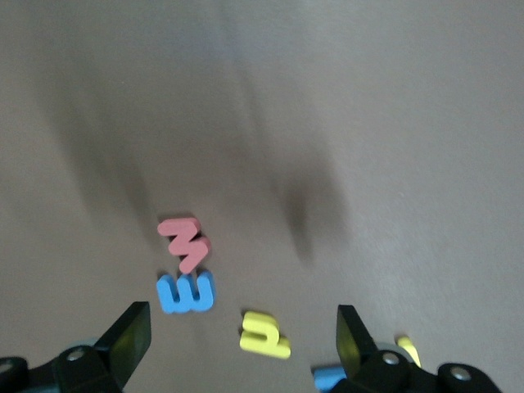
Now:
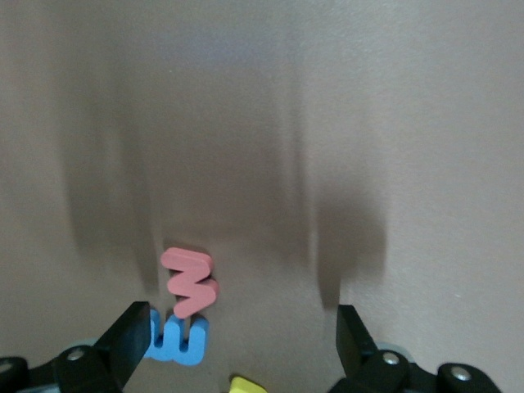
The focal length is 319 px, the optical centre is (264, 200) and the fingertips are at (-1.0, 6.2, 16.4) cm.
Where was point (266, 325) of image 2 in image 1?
[258, 267]
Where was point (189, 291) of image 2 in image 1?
[186, 250]
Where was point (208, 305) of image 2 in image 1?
[205, 257]
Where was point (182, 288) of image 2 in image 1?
[181, 249]
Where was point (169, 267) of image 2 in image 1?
[165, 234]
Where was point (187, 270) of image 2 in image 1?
[180, 233]
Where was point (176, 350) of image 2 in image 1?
[191, 301]
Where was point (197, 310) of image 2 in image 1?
[197, 263]
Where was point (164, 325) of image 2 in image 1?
[177, 282]
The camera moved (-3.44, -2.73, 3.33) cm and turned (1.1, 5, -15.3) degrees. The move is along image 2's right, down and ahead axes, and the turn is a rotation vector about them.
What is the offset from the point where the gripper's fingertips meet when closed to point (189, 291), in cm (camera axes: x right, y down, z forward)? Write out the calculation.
Same point in image 1: (186, 250)
Lens distortion: small
Without the rotation = (186, 250) rotated by (-1.1, -5, 15.3) degrees = (144, 231)
Shift in y = 231 - 291 = -60 px
Pixels from centre = 231 - 200 = 31 px
Depth = (focal length * move down - pixels from centre * move ahead) / shift = (319 * (-2.73) - 31 * 3.33) / (-60) = (-870.87 - 103.23) / (-60) = -974.1 / (-60) = 16.2 cm
Right of the camera = (x - centre x) * depth / focal length = (189 - 264) * 16.2 / 319 = -3.8 cm
Down from the camera = (y - centre y) * depth / focal length = (291 - 200) * 16.2 / 319 = 4.6 cm
Offset = (right, down, depth) - fingertips = (-3.8, 4.6, 16.2) - (-1.0, 6.2, 16.4) = (-2.8, -1.6, -0.2) cm
Between the fingers? maybe
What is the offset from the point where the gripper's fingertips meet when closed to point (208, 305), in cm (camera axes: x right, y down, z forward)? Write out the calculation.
Same point in image 1: (205, 257)
Lens distortion: small
Without the rotation = (205, 257) rotated by (-1.1, -5, 15.3) degrees = (162, 243)
Shift in y = 243 - 305 = -62 px
Pixels from centre = 243 - 200 = 43 px
Depth = (focal length * move down - pixels from centre * move ahead) / shift = (319 * (-2.73) - 43 * 3.33) / (-62) = (-870.87 - 143.19) / (-62) = -1014.06 / (-62) = 16.4 cm
Right of the camera = (x - centre x) * depth / focal length = (208 - 264) * 16.4 / 319 = -2.9 cm
Down from the camera = (y - centre y) * depth / focal length = (305 - 200) * 16.4 / 319 = 5.4 cm
Offset = (right, down, depth) - fingertips = (-2.9, 5.4, 16.4) - (-1.0, 6.2, 16.4) = (-1.9, -0.8, 0.0) cm
Between the fingers? yes
